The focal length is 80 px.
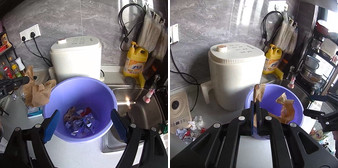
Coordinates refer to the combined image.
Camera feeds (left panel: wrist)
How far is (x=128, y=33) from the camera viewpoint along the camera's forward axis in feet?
0.939

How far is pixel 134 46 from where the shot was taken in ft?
1.140

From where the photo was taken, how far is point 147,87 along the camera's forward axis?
0.404m

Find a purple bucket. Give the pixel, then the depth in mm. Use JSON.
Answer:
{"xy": [62, 93], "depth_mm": 254}

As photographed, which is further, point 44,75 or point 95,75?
point 44,75

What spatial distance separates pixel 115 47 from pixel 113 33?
9.3 cm

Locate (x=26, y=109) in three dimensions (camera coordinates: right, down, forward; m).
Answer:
(-0.339, 0.141, 0.354)

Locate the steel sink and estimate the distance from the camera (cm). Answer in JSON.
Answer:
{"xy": [136, 110], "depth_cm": 45.9}

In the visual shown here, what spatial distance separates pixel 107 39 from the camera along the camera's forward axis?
0.390 m

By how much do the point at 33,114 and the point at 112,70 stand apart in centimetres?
55.2

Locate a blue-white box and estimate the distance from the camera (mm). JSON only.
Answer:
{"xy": [34, 112], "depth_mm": 319}

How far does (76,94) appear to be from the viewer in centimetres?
29.4

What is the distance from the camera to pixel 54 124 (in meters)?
0.088

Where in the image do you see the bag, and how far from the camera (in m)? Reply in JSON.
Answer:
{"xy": [36, 93], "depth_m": 0.118}

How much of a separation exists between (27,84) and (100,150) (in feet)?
1.039

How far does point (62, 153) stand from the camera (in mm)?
209

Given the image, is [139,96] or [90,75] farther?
[139,96]

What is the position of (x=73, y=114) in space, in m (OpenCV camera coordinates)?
(-0.046, 0.126, 0.314)

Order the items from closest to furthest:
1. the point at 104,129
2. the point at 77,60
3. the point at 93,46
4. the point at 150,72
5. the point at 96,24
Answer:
the point at 104,129 → the point at 93,46 → the point at 77,60 → the point at 96,24 → the point at 150,72

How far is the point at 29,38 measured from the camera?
36.2 centimetres

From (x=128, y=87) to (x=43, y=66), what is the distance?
1.997ft
